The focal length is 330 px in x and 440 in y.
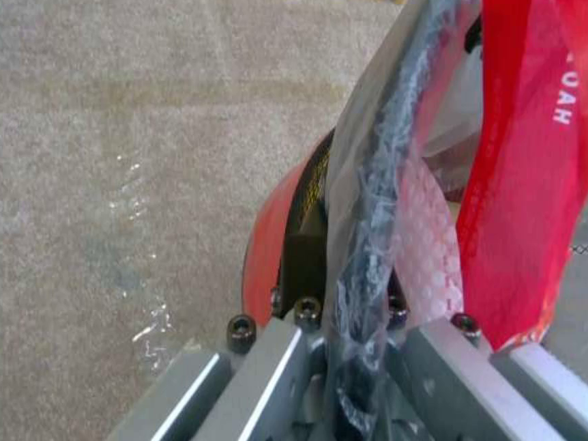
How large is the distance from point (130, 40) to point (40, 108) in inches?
6.43

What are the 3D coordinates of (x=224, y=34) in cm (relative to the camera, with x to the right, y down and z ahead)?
(-12.9, -26.3, 63.1)

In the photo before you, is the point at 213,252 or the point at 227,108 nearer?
the point at 213,252

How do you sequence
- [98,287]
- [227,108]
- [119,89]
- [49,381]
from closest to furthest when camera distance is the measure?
[49,381] < [98,287] < [119,89] < [227,108]

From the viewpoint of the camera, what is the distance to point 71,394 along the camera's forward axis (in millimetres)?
334

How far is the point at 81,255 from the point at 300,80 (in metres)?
0.445

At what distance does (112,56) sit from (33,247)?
256mm

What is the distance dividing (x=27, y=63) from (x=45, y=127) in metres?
0.087

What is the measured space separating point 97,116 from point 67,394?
0.914 feet

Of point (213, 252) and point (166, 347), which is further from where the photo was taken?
point (213, 252)

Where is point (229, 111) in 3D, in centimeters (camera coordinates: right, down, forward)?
(-10.6, -13.7, 56.0)

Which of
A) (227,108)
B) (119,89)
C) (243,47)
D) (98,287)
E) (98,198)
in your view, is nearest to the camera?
(98,287)

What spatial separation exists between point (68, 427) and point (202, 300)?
16.2 centimetres

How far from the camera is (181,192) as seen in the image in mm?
468

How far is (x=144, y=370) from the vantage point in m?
0.365

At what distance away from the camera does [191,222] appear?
456 millimetres

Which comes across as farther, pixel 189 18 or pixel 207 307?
pixel 189 18

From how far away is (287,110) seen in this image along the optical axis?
0.612m

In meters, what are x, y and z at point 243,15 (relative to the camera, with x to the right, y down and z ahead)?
(-0.100, -0.310, 0.674)

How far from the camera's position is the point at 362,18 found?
0.846 m

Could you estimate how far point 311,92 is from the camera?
2.160 ft

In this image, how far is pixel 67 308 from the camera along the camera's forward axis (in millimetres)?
362

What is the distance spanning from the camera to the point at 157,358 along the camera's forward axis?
1.229ft
